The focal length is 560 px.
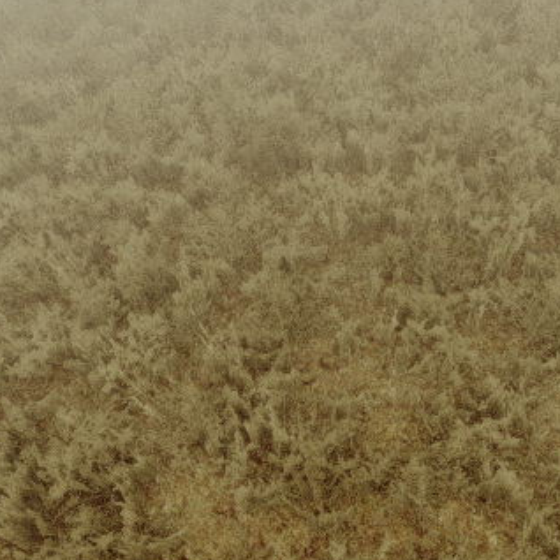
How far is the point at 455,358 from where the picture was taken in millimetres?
3964

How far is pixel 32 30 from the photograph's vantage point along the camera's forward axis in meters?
8.46

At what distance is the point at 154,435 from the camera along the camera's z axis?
14.4 ft

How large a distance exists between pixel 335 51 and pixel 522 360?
473 centimetres

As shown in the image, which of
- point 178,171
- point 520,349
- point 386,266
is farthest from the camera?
point 178,171

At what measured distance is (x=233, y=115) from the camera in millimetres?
6226

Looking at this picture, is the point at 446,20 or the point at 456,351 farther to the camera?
the point at 446,20

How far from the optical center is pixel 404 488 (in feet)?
11.2

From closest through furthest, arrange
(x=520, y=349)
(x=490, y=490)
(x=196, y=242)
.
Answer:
(x=490, y=490)
(x=520, y=349)
(x=196, y=242)

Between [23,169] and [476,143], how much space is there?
5.03 m

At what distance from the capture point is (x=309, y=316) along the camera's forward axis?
4480 millimetres

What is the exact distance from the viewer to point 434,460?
3.74 meters

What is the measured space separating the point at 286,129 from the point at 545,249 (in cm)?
288

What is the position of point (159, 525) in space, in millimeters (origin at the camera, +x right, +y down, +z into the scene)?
(-818, 1686, 3783)

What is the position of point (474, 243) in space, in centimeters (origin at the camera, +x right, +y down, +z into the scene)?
(179, -32, 511)

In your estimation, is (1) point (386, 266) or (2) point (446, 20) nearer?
(1) point (386, 266)

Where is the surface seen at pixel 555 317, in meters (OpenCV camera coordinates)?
(2.03, 0.29, 4.06)

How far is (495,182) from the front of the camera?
18.3 ft

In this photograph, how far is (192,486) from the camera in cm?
406

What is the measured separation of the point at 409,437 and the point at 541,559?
1.13 m

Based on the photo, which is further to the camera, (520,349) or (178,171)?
(178,171)

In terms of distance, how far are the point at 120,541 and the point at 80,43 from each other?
23.0 feet

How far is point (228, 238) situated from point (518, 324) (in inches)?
102
